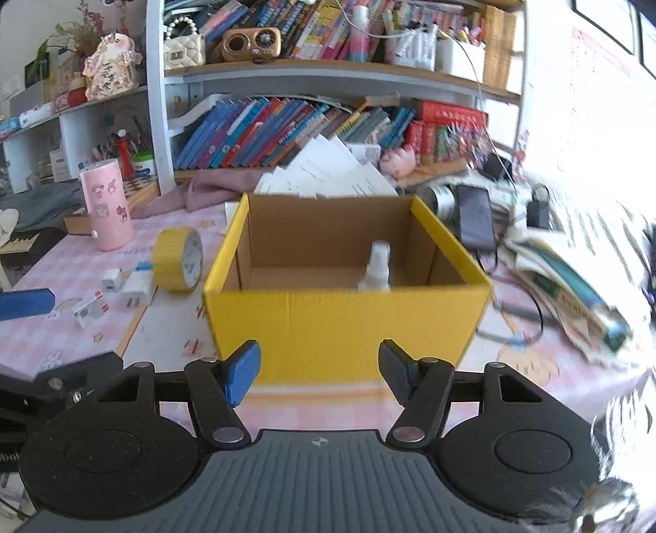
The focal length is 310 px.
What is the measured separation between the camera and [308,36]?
590mm

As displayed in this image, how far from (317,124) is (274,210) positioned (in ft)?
1.45

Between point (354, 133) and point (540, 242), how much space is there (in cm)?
52.3

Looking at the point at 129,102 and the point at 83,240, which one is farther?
the point at 129,102

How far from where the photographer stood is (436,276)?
0.34 meters

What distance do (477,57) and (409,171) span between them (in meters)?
0.36

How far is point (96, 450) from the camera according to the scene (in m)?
0.04

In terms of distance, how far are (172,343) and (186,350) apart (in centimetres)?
2.2

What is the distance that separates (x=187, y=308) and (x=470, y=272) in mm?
338

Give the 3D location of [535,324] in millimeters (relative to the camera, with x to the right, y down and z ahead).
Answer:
(314, 73, 357)

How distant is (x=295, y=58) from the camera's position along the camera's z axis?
619 millimetres

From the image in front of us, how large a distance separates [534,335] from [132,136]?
3.922 feet

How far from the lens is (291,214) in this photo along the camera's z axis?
0.41 m

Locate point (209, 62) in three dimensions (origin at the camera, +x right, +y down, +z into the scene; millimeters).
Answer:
(-274, -531, 601)

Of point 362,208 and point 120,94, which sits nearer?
point 362,208

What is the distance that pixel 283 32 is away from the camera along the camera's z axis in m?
0.58

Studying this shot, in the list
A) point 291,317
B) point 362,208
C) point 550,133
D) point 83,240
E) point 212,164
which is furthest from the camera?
point 550,133

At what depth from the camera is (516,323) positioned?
36.1cm

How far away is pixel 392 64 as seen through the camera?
1.857 ft

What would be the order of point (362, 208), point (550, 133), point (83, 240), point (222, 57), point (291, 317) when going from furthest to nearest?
point (550, 133) > point (222, 57) > point (83, 240) > point (362, 208) > point (291, 317)

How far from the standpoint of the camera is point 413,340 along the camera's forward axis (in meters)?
0.26

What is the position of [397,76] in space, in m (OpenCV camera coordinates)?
(0.202, -0.505, 0.647)
